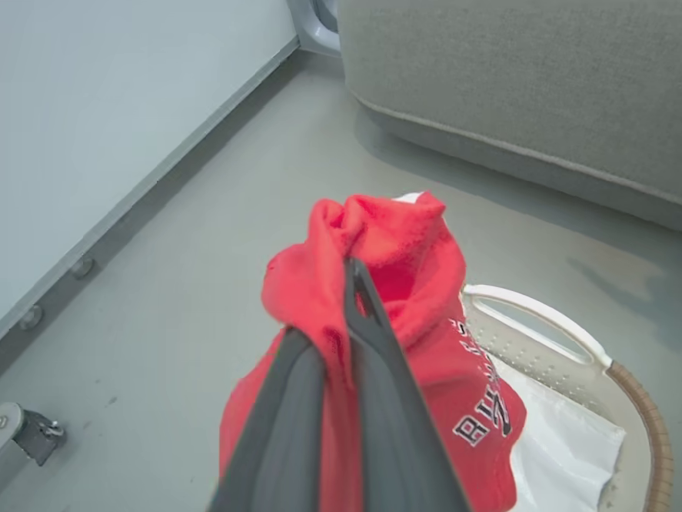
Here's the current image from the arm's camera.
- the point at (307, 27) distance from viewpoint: 26.4 inches
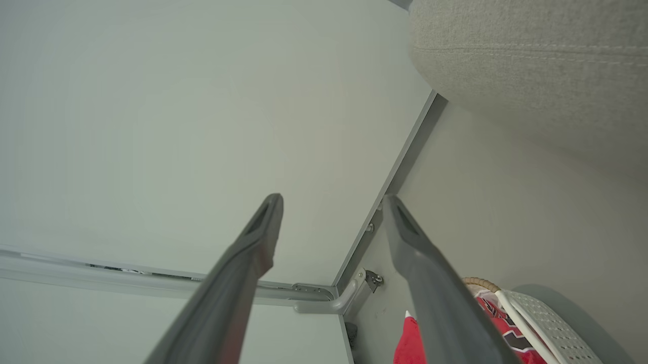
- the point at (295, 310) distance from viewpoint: 32.8 inches
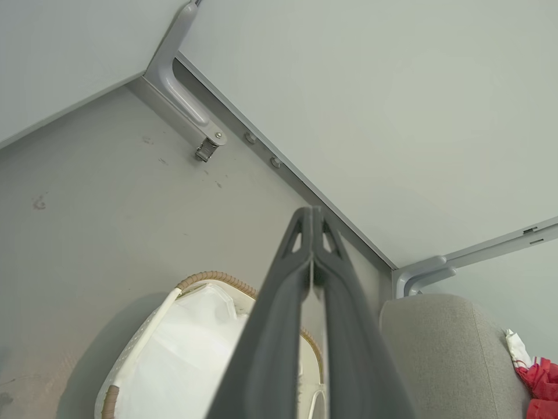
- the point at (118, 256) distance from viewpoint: 19.2 inches
